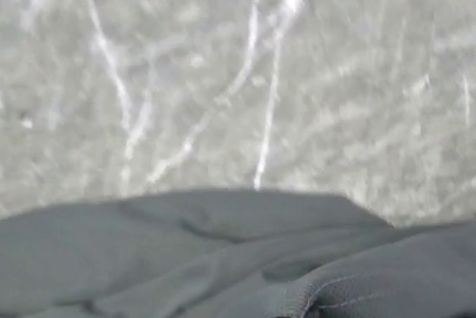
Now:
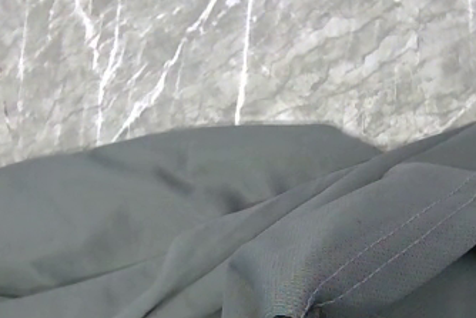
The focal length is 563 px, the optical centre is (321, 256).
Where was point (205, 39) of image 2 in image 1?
[231, 110]
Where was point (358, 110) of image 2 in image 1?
[367, 185]
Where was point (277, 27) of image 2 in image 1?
[298, 107]
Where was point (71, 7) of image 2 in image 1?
[106, 71]
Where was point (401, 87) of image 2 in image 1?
[406, 168]
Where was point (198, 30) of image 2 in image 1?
[225, 102]
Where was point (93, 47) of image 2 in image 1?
[124, 108]
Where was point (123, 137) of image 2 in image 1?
[148, 191]
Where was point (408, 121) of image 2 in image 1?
[410, 198]
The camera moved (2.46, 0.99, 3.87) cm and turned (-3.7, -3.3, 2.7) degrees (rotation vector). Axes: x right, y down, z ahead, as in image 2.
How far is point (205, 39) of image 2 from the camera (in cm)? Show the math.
Match in image 1: (231, 110)
Lens distortion: small
Without the rotation = (231, 110) rotated by (3.7, 3.3, -2.7) degrees = (255, 76)
Shift in x = 255 − 205 = 50 px
Pixels from centre = 255 − 321 = -66 px
Depth = (focal length × move right − pixels from centre × move ahead) ÷ shift = (563 × 2.46 − (-66) × 3.87) ÷ 50 = (1384.98 − (-255.42)) ÷ 50 = 1640.4 ÷ 50 = 32.8 cm
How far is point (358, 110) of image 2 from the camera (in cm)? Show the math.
Match in image 1: (367, 185)
Lens distortion: small
Without the rotation = (367, 185) rotated by (3.7, 3.3, -2.7) degrees = (396, 144)
Shift in x = 396 − 358 = 38 px
Pixels from centre = 396 − 321 = 75 px
Depth = (focal length × move right − pixels from centre × move ahead) ÷ shift = (563 × 2.46 − 75 × 3.87) ÷ 38 = (1384.98 − 290.25) ÷ 38 = 1094.73 ÷ 38 = 28.8 cm
